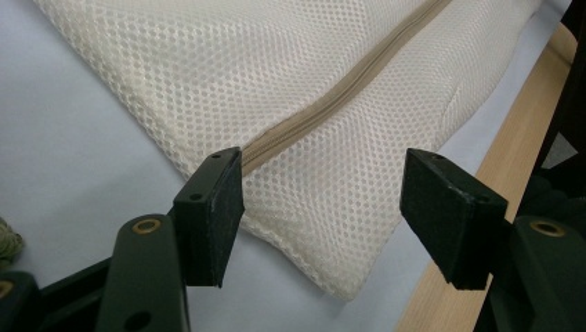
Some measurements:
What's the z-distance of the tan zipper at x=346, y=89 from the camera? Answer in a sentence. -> The tan zipper at x=346, y=89 is at a depth of 18 cm.
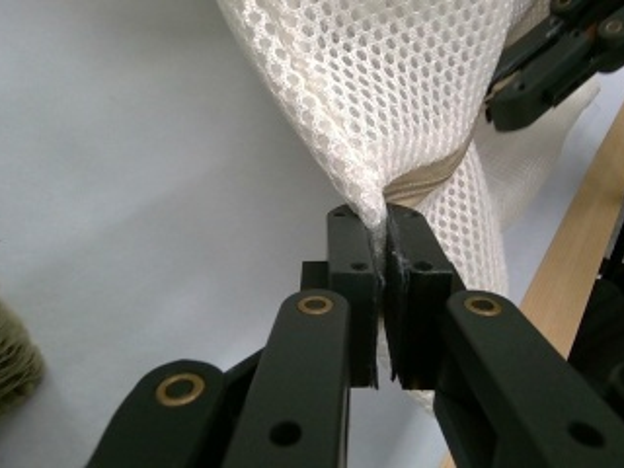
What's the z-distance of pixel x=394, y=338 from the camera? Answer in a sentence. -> Pixel x=394, y=338 is at a depth of 9 cm.
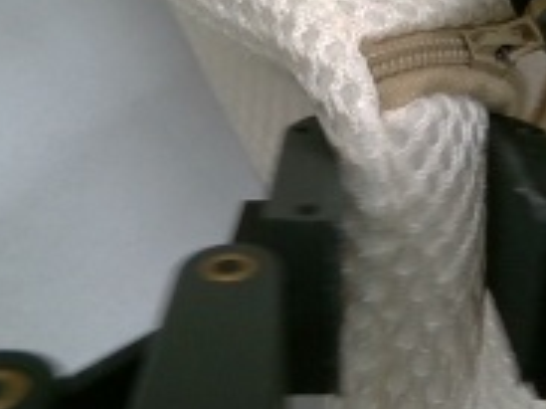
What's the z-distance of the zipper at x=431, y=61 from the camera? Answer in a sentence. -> The zipper at x=431, y=61 is at a depth of 8 cm.
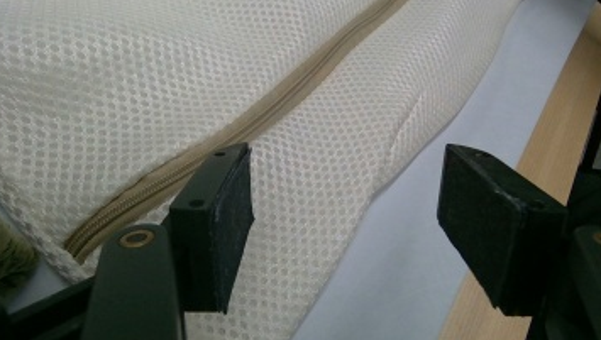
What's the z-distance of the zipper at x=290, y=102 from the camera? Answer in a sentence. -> The zipper at x=290, y=102 is at a depth of 18 cm.
